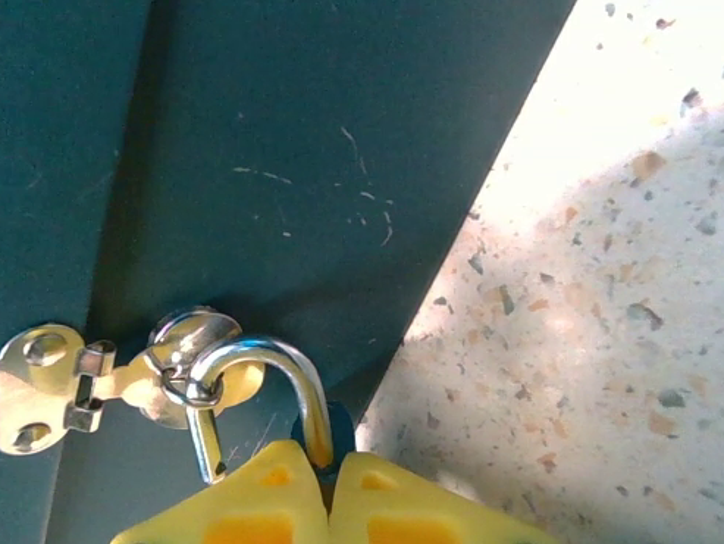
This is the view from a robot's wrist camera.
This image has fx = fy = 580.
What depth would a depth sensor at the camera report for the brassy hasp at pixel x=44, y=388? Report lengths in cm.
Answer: 7.1 cm
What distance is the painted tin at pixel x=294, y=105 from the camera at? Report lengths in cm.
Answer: 7.0 cm
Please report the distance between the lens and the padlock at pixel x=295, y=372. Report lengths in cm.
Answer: 8.2 cm
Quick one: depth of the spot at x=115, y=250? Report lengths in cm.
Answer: 6.8 cm
